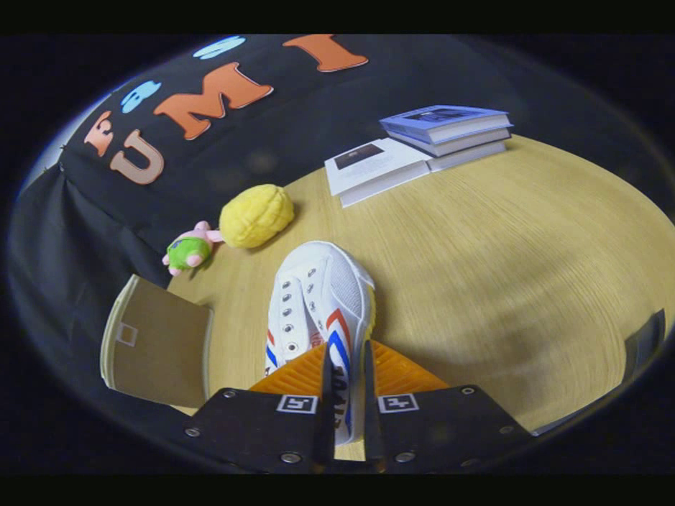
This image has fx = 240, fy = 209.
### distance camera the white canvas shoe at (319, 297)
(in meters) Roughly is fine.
Roughly 0.15 meters

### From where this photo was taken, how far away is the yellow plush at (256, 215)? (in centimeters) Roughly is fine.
Roughly 34 centimeters

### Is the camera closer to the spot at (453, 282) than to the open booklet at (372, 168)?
Yes

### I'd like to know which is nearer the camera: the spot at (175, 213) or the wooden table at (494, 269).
The wooden table at (494, 269)

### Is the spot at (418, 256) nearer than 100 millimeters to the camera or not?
No

